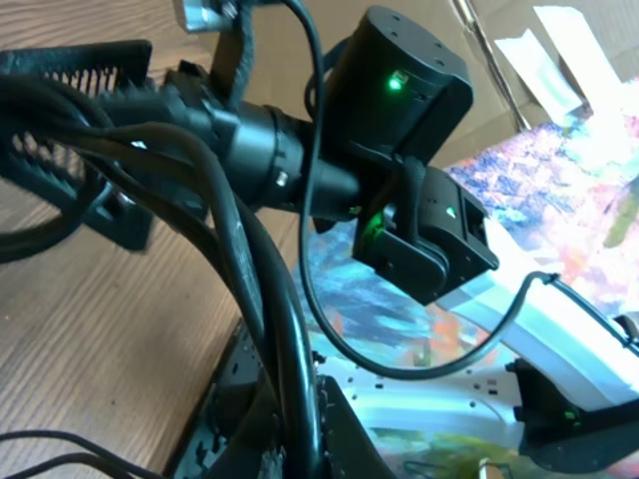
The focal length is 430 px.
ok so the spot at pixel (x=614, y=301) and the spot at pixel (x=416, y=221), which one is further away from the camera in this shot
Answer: The spot at pixel (x=614, y=301)
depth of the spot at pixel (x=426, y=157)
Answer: 25 cm
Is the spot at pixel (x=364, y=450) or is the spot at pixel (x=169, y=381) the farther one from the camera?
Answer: The spot at pixel (x=169, y=381)
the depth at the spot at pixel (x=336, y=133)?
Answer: 24 cm
